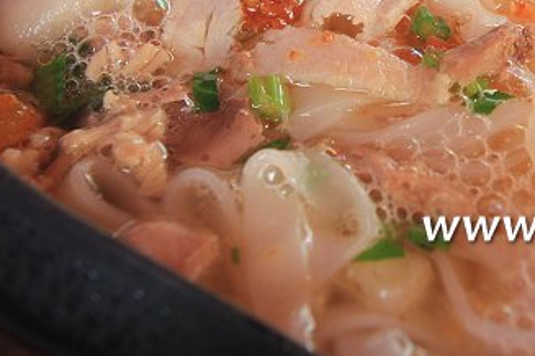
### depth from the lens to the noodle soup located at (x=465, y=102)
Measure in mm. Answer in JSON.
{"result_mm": 205}

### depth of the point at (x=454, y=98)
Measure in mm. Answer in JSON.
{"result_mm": 205}

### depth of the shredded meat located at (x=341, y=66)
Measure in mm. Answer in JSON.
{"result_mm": 207}

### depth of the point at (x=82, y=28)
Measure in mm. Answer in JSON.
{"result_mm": 219}

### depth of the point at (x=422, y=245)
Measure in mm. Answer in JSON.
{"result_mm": 188}

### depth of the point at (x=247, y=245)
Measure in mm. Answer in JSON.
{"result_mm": 187}

